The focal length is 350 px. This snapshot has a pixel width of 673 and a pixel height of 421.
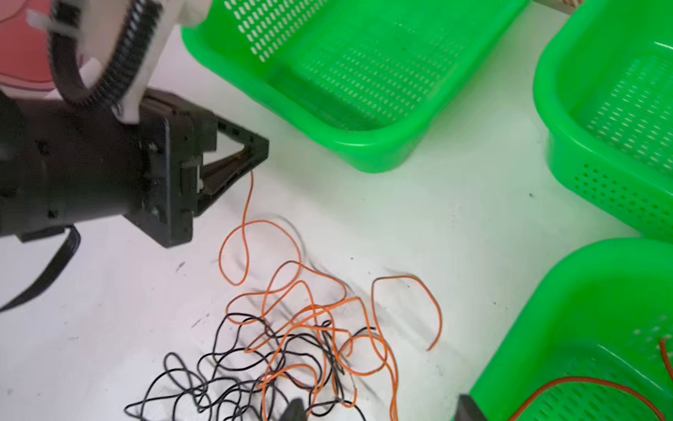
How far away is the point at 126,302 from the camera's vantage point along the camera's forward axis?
1.140ft

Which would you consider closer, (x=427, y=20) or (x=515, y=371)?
(x=515, y=371)

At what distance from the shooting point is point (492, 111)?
34.8 centimetres

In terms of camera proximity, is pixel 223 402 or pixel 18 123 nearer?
pixel 18 123

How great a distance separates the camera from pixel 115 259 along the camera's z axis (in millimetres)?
370

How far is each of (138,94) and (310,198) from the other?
187mm

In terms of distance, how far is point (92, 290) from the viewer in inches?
14.21

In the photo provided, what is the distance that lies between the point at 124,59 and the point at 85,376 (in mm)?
277

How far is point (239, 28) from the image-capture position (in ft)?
1.264

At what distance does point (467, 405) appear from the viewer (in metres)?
0.082

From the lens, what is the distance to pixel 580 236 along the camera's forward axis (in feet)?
0.912

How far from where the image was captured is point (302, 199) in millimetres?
353

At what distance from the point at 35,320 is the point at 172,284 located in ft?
0.434

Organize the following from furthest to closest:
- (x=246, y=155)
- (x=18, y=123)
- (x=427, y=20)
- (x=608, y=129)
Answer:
(x=427, y=20) → (x=608, y=129) → (x=246, y=155) → (x=18, y=123)

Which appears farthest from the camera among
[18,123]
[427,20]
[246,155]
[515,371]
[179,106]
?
[427,20]

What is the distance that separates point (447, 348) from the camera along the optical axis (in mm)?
268

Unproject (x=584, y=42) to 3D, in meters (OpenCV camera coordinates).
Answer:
(0.196, -0.124, 0.259)

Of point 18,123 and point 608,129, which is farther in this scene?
point 608,129

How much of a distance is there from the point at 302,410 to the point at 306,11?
17.08 inches

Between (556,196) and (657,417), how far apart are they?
0.166 meters

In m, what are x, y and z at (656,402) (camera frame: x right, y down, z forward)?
(0.219, 0.123, 0.217)

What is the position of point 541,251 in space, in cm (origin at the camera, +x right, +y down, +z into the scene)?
(17.4, 3.2, 28.1)
